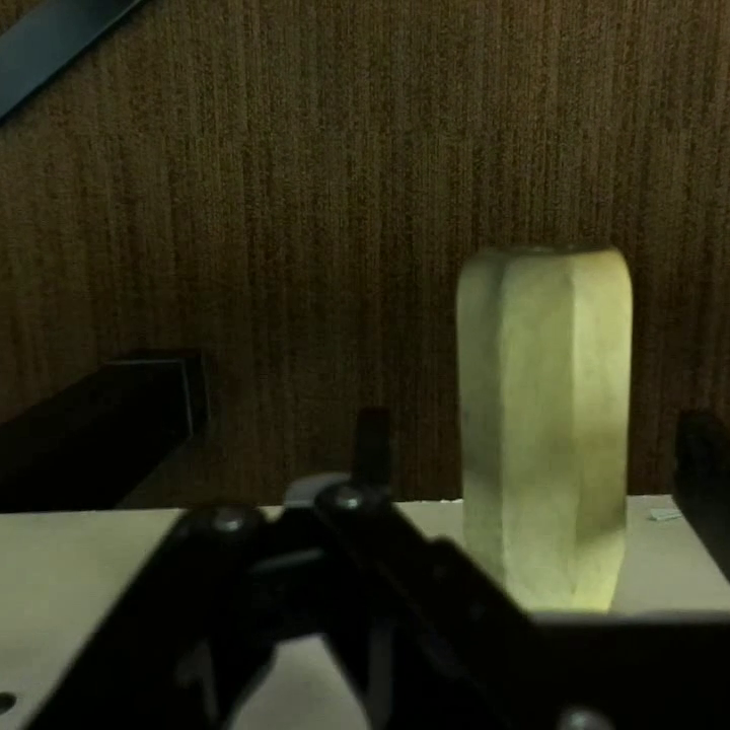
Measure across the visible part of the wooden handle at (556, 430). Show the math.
Actual size ≈ 3.2 cm
Edges: (460, 430), (628, 430)
Size in the image = 628 - 460 = 168 px
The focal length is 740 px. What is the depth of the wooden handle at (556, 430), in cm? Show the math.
Distance from the camera = focal length * actual size / size in the image = 740 * 3.2 / 168 = 14.1 cm
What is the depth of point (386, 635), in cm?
10.2
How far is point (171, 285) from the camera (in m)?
0.997
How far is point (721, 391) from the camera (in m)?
1.008
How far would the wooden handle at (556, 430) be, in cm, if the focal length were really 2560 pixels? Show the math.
Distance from the camera = focal length * actual size / size in the image = 2560 * 3.2 / 168 = 48.8 cm
